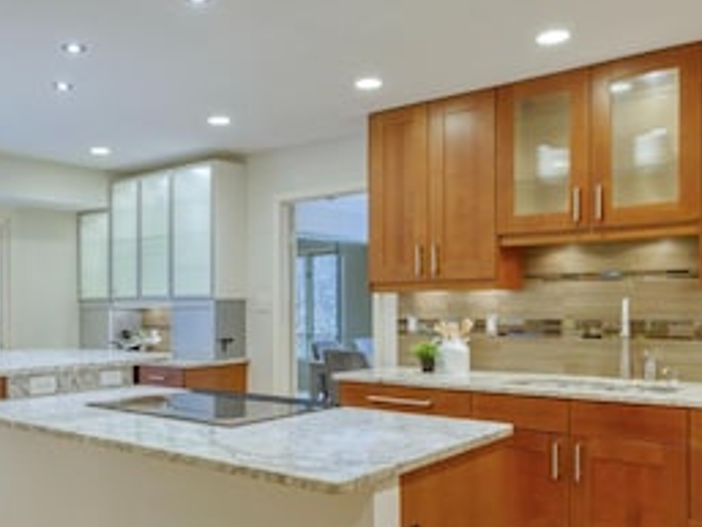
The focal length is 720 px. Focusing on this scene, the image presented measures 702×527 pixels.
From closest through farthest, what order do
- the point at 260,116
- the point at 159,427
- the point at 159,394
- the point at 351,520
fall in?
the point at 351,520 < the point at 159,427 < the point at 159,394 < the point at 260,116

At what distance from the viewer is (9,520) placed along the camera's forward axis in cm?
259

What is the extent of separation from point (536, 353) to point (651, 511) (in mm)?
1156

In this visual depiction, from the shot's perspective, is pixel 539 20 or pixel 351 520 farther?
pixel 539 20

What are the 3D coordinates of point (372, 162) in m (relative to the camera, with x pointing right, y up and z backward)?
(0.10, 0.60, -4.48)

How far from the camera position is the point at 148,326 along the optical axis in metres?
6.14

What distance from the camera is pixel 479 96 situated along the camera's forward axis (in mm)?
4070

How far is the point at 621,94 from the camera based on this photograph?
3.66 m

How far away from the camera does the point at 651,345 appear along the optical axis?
3775mm

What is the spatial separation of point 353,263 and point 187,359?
2774 mm

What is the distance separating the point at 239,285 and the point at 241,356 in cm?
55

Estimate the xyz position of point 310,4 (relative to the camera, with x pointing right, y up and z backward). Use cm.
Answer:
(-18, 99, -287)

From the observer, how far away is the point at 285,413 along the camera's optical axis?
2.41m

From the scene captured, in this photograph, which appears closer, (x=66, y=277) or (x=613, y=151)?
(x=613, y=151)

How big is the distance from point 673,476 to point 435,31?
2.10 metres

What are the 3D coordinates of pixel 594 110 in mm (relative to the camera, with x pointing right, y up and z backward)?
(1145, 722, -3708)

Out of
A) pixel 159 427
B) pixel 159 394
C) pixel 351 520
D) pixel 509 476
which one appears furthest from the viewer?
pixel 509 476

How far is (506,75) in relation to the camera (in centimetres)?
384

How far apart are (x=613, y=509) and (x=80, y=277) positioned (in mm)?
4826

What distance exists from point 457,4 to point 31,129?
9.86 feet

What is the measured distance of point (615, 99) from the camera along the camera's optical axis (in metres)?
3.67

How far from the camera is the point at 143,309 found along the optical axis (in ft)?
20.2

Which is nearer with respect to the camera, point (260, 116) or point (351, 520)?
point (351, 520)
